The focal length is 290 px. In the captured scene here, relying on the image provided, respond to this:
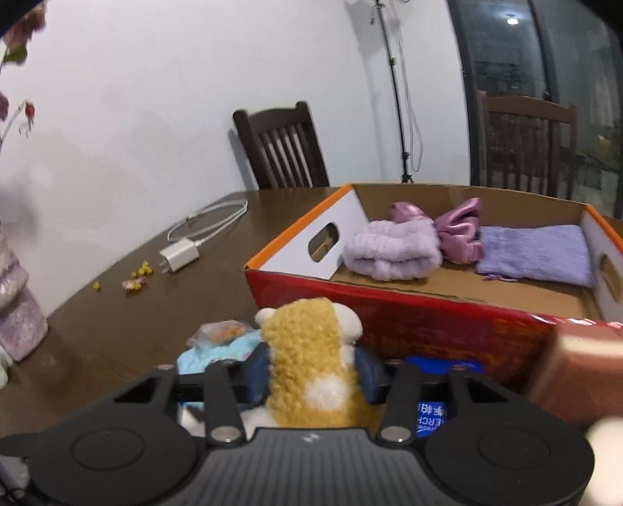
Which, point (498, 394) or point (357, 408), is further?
point (357, 408)

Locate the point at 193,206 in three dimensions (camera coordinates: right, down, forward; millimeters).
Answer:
(-314, -198, 700)

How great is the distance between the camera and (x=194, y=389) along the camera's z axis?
0.265 ft

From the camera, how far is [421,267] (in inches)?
10.35

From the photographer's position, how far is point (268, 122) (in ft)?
2.60

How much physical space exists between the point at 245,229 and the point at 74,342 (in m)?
0.35

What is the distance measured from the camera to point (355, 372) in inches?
4.32

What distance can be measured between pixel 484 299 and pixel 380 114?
172.7 cm

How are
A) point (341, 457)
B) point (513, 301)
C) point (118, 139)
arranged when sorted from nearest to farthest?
point (341, 457) < point (513, 301) < point (118, 139)

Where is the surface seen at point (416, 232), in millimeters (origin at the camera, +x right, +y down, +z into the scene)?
(104, -49, 275)

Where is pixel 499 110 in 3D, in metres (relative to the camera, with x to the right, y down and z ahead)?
(0.683, -0.623, 0.754)

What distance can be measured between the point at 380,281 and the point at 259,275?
13.5cm

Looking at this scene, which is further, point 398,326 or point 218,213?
point 218,213

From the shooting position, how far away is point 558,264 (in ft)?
0.69

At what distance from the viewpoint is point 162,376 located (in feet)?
0.26

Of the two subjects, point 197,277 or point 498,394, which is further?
point 197,277

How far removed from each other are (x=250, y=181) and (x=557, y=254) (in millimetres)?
835

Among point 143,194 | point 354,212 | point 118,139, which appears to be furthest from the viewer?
point 143,194

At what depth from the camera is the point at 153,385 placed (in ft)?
0.25

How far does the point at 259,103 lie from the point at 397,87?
998 mm

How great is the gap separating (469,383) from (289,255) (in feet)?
0.66

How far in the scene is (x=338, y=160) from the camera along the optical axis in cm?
131.3

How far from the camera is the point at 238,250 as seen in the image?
0.43 m
